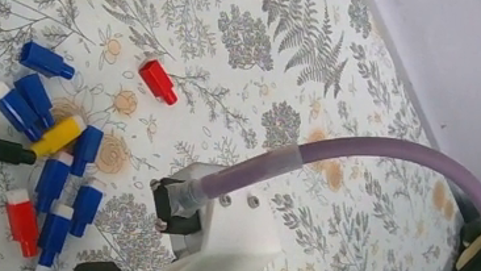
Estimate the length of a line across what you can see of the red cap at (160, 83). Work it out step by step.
Actual size ≈ 3.4 cm
Endpoints: (147, 64), (173, 103)
Size in the image = √((173 − 147)² + (103 − 64)²) = 47 px
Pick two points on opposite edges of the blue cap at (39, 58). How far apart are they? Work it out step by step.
Actual size ≈ 3.4 cm
Endpoints: (21, 50), (72, 75)
Size in the image = √((72 − 21)² + (75 − 50)²) = 57 px
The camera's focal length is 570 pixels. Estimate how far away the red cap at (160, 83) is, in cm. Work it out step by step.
Depth = focal length × actual size ÷ size in the image = 570 × 3.4 ÷ 47 = 41.2 cm
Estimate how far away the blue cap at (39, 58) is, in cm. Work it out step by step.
Depth = focal length × actual size ÷ size in the image = 570 × 3.4 ÷ 57 = 34.0 cm
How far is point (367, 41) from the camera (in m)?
0.619
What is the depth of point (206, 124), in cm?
45.8
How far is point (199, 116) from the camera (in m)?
0.452
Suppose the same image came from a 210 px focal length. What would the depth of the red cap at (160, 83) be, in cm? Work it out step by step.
Depth = focal length × actual size ÷ size in the image = 210 × 3.4 ÷ 47 = 15.2 cm
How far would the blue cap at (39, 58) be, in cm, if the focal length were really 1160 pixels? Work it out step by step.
Depth = focal length × actual size ÷ size in the image = 1160 × 3.4 ÷ 57 = 69.2 cm
